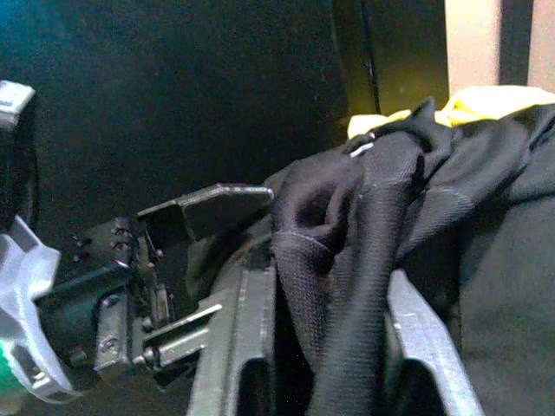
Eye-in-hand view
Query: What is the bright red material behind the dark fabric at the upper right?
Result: It's yellow, not red.
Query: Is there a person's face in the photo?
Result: No, no face is visible.
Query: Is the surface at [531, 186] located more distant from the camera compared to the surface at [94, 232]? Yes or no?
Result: No
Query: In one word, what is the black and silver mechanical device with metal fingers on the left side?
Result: Gripper
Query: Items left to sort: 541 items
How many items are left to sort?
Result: 541 items
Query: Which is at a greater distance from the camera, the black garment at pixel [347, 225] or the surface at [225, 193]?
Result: surface at [225, 193]
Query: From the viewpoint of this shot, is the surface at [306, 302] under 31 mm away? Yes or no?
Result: No
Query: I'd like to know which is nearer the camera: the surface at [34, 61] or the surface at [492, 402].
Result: surface at [492, 402]
